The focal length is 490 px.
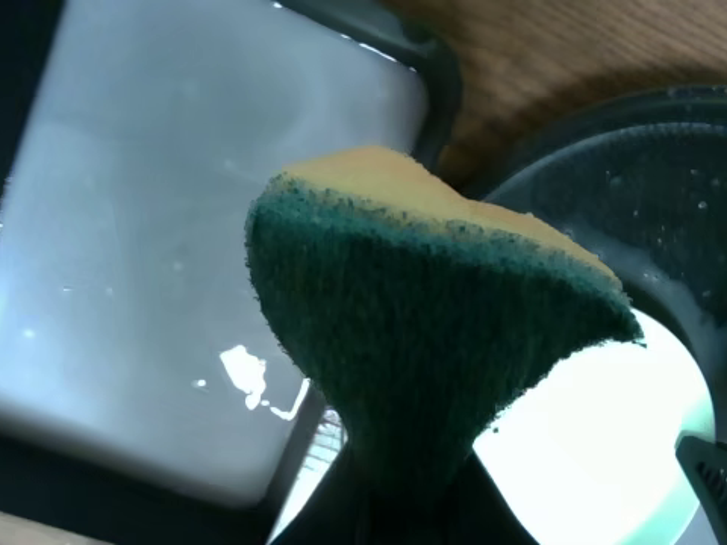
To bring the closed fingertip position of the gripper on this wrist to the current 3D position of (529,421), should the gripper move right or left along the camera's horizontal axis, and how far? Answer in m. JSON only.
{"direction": "right", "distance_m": 0.087}

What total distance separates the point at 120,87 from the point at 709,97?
28.3cm

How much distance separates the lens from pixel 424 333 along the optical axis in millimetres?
61

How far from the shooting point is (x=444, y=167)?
248mm

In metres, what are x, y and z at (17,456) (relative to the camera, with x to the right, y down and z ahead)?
(-0.177, 0.095, 0.267)

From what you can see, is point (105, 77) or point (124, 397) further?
point (124, 397)

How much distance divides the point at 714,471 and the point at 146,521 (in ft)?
0.985

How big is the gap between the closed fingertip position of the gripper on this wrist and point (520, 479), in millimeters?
218

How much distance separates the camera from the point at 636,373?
10.39 inches

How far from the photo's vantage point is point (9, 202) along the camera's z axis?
248 millimetres

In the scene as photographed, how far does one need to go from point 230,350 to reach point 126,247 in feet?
0.237

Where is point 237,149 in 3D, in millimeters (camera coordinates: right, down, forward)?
(-61, -60, 244)

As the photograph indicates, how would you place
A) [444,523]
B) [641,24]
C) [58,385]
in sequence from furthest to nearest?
1. [58,385]
2. [641,24]
3. [444,523]

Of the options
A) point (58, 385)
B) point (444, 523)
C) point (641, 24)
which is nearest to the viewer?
point (444, 523)

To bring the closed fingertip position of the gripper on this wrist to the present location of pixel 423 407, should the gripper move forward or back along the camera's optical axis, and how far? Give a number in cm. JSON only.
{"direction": "back", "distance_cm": 3.1}

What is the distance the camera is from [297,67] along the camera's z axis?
23.6 centimetres

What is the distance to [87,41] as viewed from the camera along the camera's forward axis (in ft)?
0.769

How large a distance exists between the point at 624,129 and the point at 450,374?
0.750 feet

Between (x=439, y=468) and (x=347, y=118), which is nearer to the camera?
(x=439, y=468)

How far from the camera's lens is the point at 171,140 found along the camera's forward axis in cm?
24.3

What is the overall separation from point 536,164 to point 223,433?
218 mm

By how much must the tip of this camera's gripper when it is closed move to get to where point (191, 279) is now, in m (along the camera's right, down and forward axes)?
(-0.093, -0.030, 0.162)

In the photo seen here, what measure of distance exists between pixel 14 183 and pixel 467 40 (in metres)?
0.228

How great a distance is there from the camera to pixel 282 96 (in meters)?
0.239

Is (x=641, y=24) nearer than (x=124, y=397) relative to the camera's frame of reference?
Yes

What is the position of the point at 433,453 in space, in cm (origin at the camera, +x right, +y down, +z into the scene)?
(1.0, 2.4, 6.5)

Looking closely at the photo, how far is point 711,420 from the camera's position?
0.854 ft
